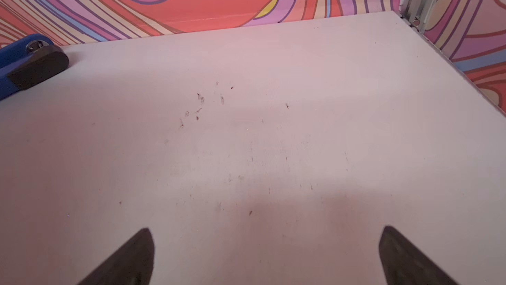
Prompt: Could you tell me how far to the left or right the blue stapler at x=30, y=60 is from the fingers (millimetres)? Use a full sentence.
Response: In the left-right direction, the blue stapler at x=30, y=60 is displaced from the claw by 315 millimetres to the left.

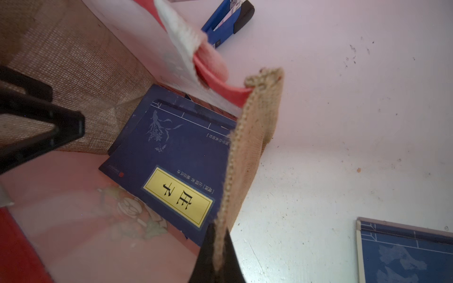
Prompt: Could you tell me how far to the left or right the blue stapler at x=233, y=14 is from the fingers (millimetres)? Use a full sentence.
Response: In the left-right direction, the blue stapler at x=233, y=14 is displaced from the claw by 30 millimetres to the right.

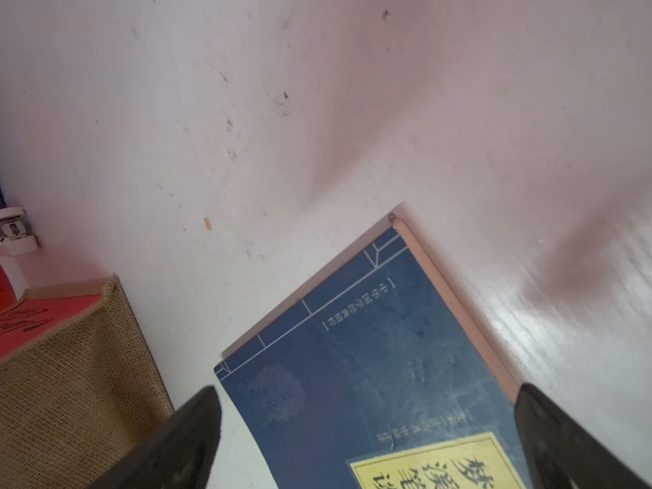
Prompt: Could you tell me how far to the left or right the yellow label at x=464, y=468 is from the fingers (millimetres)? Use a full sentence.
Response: In the left-right direction, the yellow label at x=464, y=468 is displaced from the claw by 46 millimetres to the right.

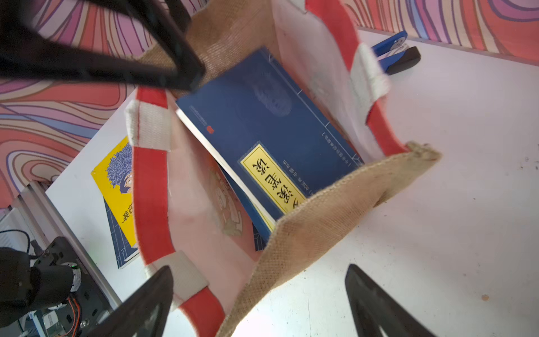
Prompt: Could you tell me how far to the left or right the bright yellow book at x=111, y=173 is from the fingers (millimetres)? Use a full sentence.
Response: In the left-right direction, the bright yellow book at x=111, y=173 is displaced from the claw by 323 millimetres to the left.

